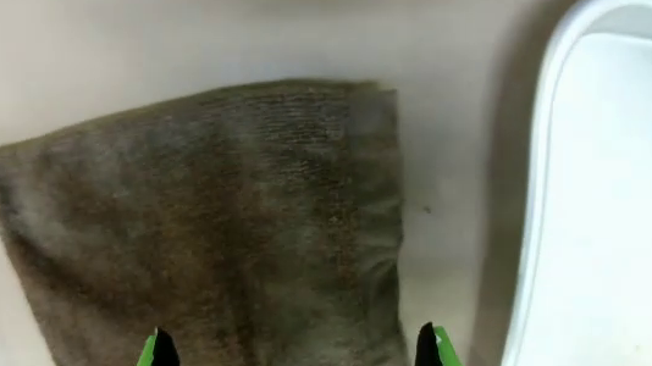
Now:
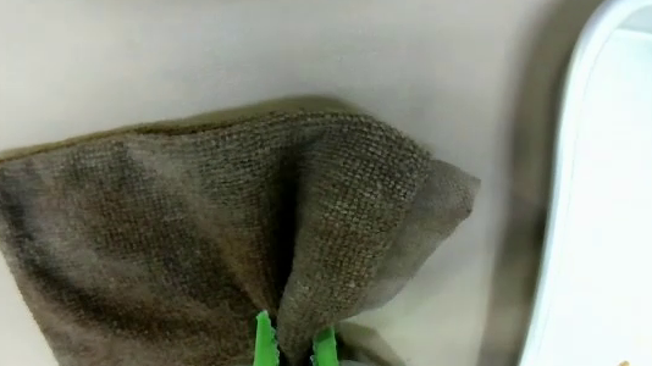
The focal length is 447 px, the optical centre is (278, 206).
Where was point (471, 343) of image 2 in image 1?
[461, 335]
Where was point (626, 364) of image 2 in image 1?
out of view
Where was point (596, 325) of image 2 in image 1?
[590, 329]
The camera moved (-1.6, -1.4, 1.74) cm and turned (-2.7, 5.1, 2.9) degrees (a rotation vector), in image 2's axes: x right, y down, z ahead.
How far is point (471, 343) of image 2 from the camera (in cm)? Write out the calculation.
In image 1: (461, 335)
Lens distortion: too large to triangulate
Depth by eye ≈ 17.4 cm
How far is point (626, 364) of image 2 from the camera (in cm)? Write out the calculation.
In image 1: out of view, so can't triangulate
Depth by eye ≈ 19.1 cm
